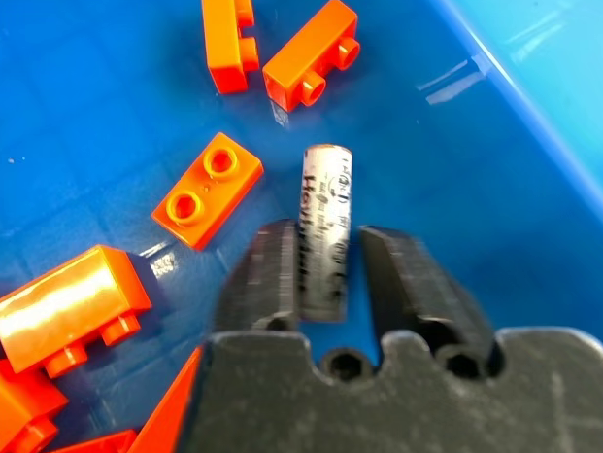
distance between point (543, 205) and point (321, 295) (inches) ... 2.8
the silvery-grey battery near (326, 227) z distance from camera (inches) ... 4.0
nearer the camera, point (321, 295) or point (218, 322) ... point (218, 322)
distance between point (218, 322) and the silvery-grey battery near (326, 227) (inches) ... 1.7
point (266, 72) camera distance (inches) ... 4.2
